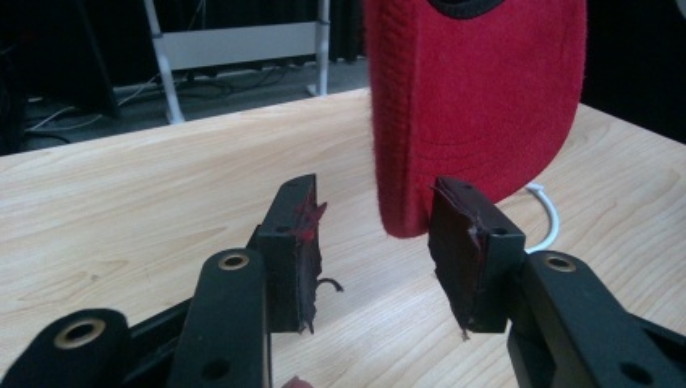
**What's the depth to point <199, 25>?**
169 cm

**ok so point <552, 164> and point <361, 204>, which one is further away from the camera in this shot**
point <552, 164>

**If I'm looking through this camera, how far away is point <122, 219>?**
28 cm

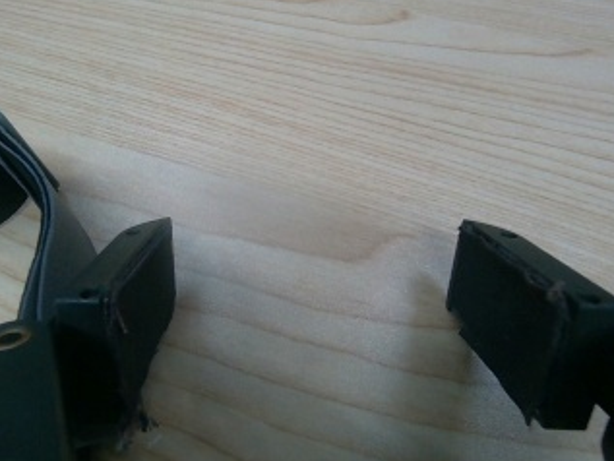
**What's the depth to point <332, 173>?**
13 cm

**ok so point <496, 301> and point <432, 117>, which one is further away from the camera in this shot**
point <432, 117>

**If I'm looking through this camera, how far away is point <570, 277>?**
7 cm

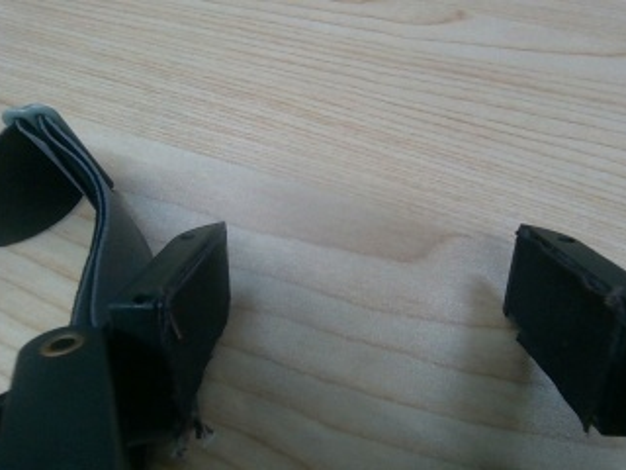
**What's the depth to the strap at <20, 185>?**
11 cm

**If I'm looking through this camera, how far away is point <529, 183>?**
12 cm

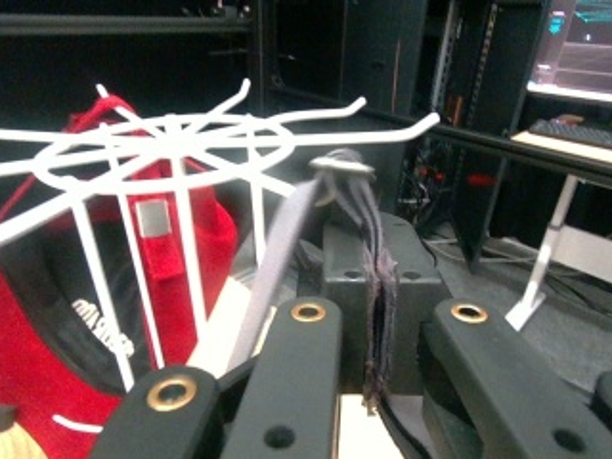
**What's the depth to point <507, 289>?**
175 cm

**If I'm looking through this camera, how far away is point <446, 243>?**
207 cm

